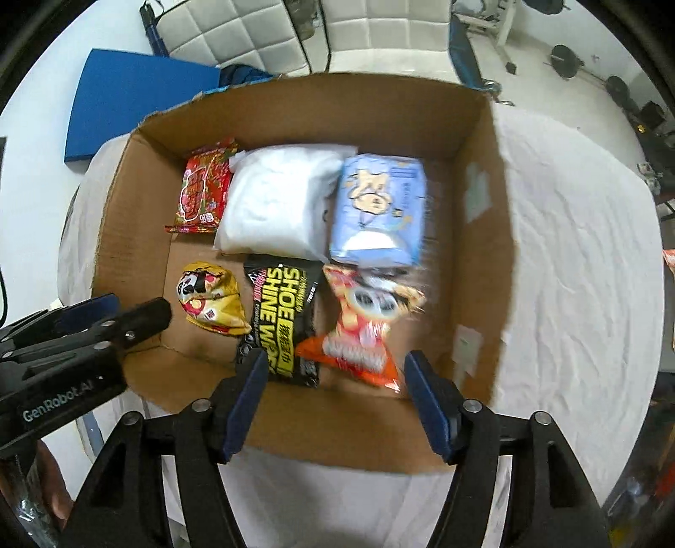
Q1. What distance is pixel 455,366 from the camera at?
A1. approximately 7.0 inches

Q2. How do pixel 257,310 and the cardboard box located at 476,235 compare, which is closer to the camera?
A2. the cardboard box located at 476,235

Q3. Measure how far the cardboard box located at 476,235 and pixel 257,310 are from each other.
A3. approximately 7.5 inches

Q4. Depth comparison between pixel 312,149 and pixel 247,289: which is farther?
A4. pixel 247,289

Q5. Distance of pixel 316,280 from the lens?
A5. approximately 8.5 inches

Q6. How far does the camera sit from pixel 187,334?
A6. approximately 10.0 inches

Q7. Could you estimate how far pixel 435,351 is from the camera?
A7. approximately 8.4 inches

Q8. How far is pixel 312,149 to pixel 316,280?
A8. approximately 4.5 inches

